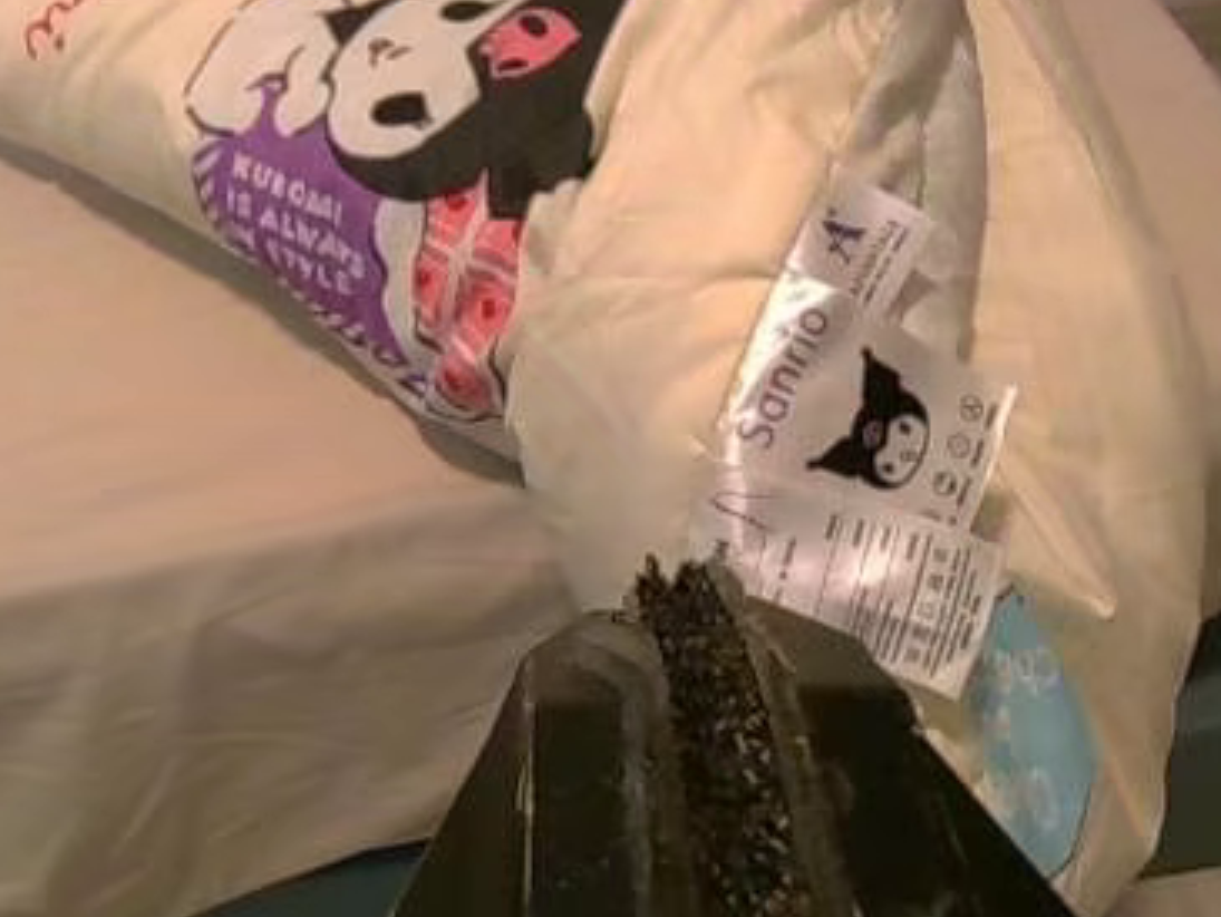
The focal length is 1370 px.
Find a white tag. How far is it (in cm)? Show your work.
Position in the image: (858, 567)
Endpoints: (697, 514), (984, 625)
Apparent size = √((984 - 697)² + (625 - 514)²) = 308 px
Real size ≈ 8.7 cm
Depth = focal length · real size / apparent size = 1370 · 8.7 / 308 = 38.7 cm
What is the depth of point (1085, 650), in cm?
44.2
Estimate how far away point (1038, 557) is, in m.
0.432
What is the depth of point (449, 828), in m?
0.081
